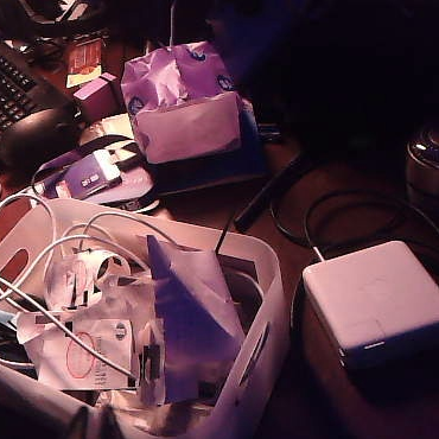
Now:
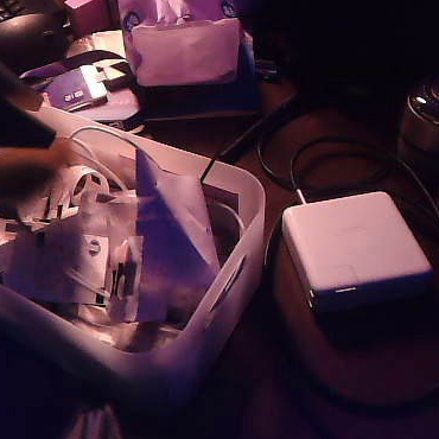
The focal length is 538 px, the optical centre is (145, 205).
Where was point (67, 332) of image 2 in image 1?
hidden
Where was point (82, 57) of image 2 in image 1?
[94, 143]
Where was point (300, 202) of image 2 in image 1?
[318, 259]
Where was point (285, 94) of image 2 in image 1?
[290, 153]
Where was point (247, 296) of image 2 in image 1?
[277, 361]
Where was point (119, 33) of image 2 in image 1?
[126, 116]
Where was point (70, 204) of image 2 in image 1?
[95, 289]
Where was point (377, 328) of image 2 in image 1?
[414, 380]
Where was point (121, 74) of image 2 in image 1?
[132, 154]
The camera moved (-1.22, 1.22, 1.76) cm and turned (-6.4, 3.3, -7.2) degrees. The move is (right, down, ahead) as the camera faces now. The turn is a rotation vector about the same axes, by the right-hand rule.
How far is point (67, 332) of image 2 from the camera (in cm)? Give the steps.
In image 1: hidden, so can't triangulate
Depth by eye ≈ 30.7 cm
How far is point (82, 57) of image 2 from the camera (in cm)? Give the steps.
In image 1: (94, 143)
Lens distortion: small
With the camera's turn undone = (94, 143) rotated by (6.4, -3.3, 7.2) degrees = (73, 72)
Shift in y = 72 − 57 = 15 px
Pixels from centre = 72 − 205 = -133 px
Depth = (focal length × move down − pixels from centre × move ahead) ÷ shift = (538 × 1.22 − (-133) × 1.76) ÷ 15 = (656.36 − (-234.08)) ÷ 15 = 890.44 ÷ 15 = 59.4 cm
